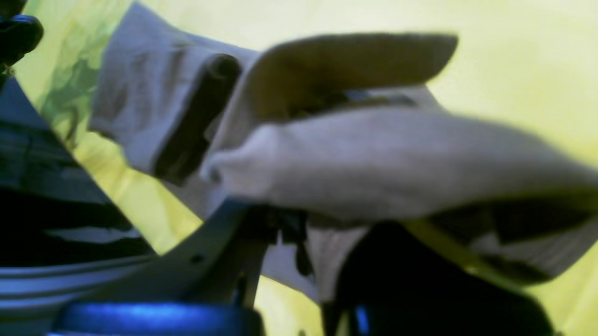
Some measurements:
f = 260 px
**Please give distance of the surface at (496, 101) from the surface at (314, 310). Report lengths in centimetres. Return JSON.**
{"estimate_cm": 18.6}

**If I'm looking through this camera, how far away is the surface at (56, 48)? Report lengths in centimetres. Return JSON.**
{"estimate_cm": 42.4}

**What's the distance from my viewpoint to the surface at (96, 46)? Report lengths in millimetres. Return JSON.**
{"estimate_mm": 371}

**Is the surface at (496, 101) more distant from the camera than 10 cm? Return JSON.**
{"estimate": true}

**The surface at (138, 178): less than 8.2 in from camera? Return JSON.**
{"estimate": false}

